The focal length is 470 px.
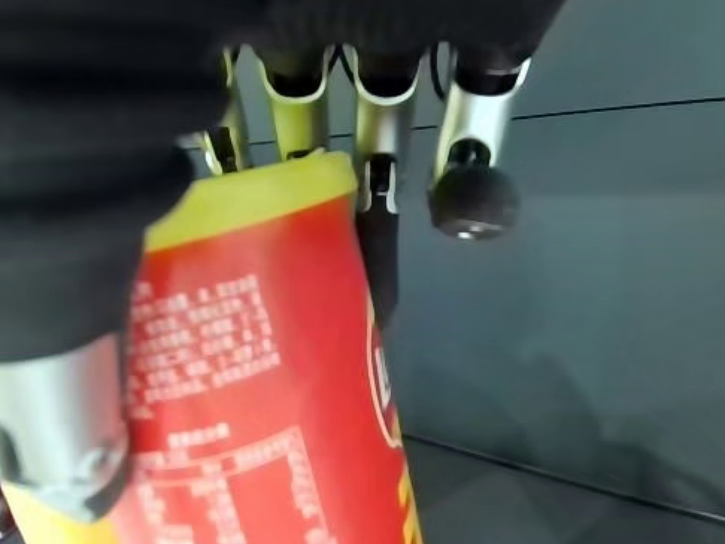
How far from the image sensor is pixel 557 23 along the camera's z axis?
0.210m

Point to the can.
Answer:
[269,406]

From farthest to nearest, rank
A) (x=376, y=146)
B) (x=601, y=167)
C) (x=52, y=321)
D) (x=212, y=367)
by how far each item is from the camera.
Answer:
1. (x=601, y=167)
2. (x=376, y=146)
3. (x=212, y=367)
4. (x=52, y=321)

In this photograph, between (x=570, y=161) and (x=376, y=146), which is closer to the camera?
(x=376, y=146)

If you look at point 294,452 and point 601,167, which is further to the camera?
point 601,167

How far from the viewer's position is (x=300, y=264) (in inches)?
3.23

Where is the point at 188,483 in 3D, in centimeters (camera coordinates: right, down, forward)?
(-3.0, 3.7, 8.1)

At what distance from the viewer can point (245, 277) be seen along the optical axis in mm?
77

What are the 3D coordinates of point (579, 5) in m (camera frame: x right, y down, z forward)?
(0.090, -0.111, 0.204)

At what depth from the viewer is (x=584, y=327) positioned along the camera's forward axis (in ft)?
0.792

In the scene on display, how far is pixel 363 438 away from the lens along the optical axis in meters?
0.093

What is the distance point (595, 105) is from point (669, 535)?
20.5cm

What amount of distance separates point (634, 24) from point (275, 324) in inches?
7.92

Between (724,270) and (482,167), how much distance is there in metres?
0.157

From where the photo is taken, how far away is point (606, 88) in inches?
8.19

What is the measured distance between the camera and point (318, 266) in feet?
0.278

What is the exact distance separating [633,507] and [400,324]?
0.154 metres

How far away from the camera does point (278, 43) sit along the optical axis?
0.065 m
